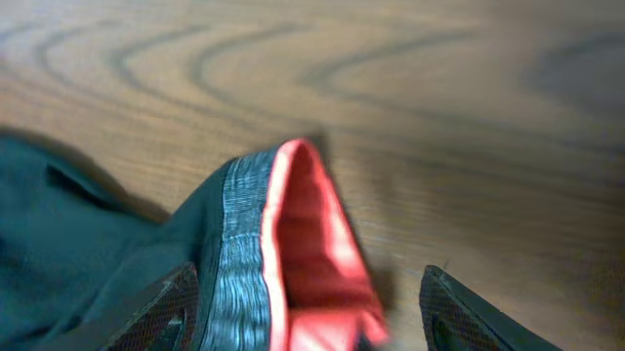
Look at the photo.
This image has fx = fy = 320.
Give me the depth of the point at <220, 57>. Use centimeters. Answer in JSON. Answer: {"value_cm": 25.5}
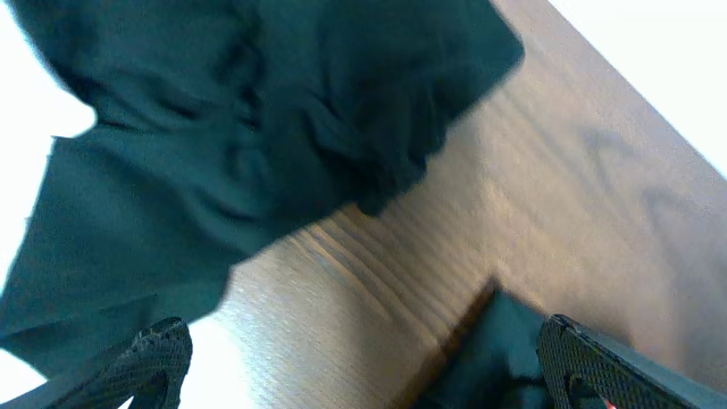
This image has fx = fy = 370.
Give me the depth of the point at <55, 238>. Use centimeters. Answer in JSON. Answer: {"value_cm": 18.8}
